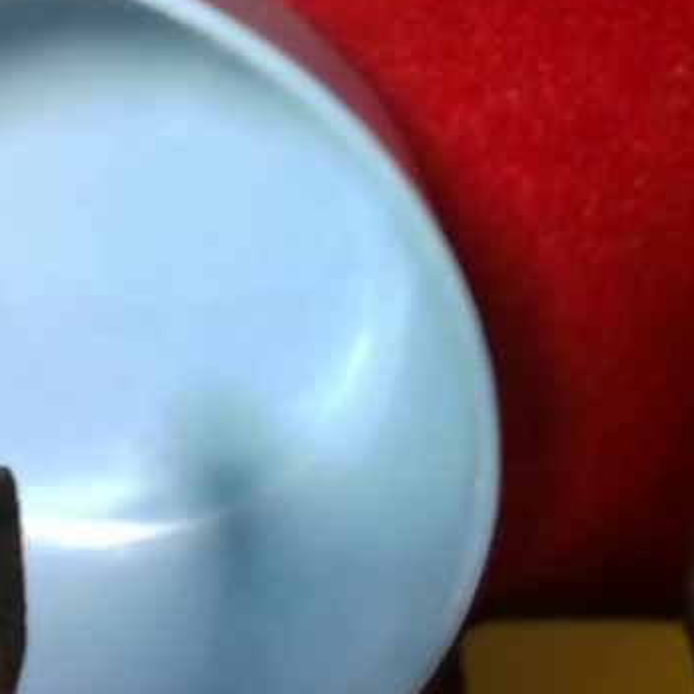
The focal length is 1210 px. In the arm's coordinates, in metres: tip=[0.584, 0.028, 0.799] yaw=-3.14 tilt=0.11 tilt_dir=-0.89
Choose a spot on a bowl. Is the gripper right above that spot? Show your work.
Bowl: pixel (74, 272)
Going straight down, the gripper lands at: (351, 325)
Gap right in the picture ≈ -0.040 m
Gap up in the picture ≈ 0.006 m
Picture right, in the arm's axes = (cos(yaw), sin(yaw)) = (cos(-3.14), sin(-3.14)) = (-1.000, -0.002)
Picture up, in the arm's axes = (-sin(yaw), cos(yaw)) = (0.002, -1.000)
Move = gap right * picture right + gap up * picture up = -0.040 * (-1.000, -0.002) + 0.006 * (0.002, -1.000) = (0.040, -0.006) m
Target = tip + move = (0.584, 0.028) + (0.040, -0.006) = (0.624, 0.022) m
Length of the move = sqrt(0.040^2 + (-0.006)^2) = 0.040 m
Lined up (within 0.02 m)? 0.040 >= 0.02, so no
